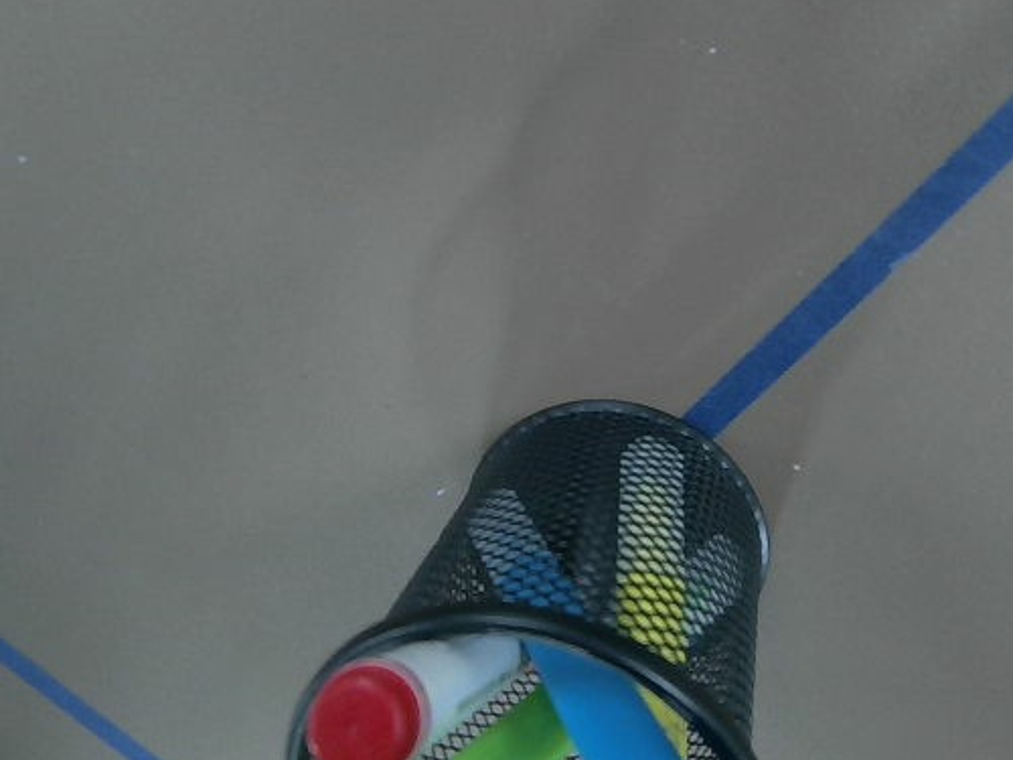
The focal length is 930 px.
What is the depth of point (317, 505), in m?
0.270
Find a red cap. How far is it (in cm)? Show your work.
Position in the image: (365, 718)
Edge pixels: (318, 697), (416, 746)
Size in the image = sqrt((416 - 318)**2 + (746 - 697)**2) = 110 px
Actual size ~ 1.7 cm
Depth = focal length * actual size / size in the image = 930 * 1.7 / 110 = 14.4 cm
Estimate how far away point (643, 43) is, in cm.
20.6
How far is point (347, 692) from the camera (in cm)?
14.6
